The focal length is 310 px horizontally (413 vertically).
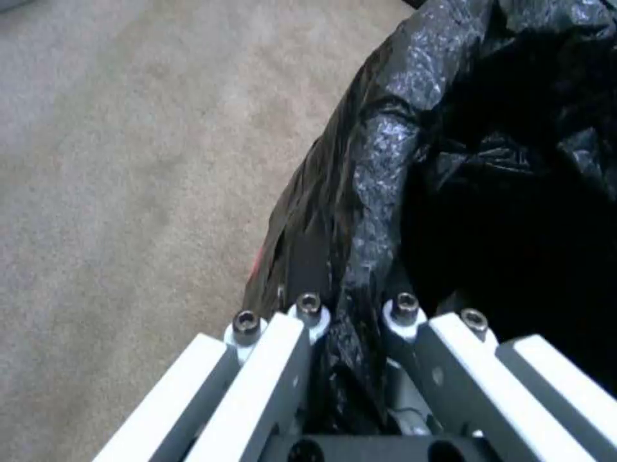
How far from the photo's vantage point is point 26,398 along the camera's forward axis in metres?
0.30

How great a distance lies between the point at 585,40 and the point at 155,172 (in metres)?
0.49

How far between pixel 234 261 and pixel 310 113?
0.35 m

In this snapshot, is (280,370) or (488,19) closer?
(280,370)

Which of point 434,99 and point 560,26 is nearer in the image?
point 434,99

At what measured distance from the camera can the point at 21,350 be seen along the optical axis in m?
0.32

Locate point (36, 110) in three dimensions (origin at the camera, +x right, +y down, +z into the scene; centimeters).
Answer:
(-38.4, -12.7, 44.1)

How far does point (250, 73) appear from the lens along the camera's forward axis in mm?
682

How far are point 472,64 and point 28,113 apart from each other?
0.55 metres

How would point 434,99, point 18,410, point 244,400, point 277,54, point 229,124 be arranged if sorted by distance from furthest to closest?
point 277,54, point 229,124, point 18,410, point 434,99, point 244,400

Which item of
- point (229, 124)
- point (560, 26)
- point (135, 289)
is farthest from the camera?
point (229, 124)

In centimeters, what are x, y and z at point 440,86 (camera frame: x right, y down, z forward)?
(4.8, -3.9, 11.4)

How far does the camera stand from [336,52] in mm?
887

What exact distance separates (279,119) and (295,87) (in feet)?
0.37

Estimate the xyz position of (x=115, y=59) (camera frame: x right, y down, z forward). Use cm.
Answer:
(-33.7, -22.3, 54.4)

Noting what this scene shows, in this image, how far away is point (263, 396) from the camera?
0.215ft

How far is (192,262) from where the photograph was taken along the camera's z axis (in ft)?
1.42

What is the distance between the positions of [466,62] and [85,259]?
0.42 m

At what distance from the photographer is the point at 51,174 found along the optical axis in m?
0.41

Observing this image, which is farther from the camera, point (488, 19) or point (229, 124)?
point (229, 124)

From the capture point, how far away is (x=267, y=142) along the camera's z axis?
23.78 inches

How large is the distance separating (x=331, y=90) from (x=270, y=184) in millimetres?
328

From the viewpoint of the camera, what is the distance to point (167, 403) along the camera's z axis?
0.216 feet
